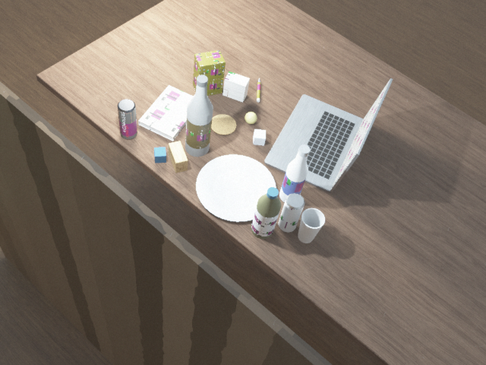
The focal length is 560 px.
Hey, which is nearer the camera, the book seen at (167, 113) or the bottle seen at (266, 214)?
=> The bottle.
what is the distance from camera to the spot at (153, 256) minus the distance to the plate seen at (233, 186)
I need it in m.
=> -0.62 meters.
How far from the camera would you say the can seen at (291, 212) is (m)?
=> 1.53 meters.
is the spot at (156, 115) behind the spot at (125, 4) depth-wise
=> No.
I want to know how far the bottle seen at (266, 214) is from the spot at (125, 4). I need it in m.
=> 2.38 meters.
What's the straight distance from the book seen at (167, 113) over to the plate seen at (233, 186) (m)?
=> 0.34 meters.
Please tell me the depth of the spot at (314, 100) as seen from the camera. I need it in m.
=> 1.92 meters.
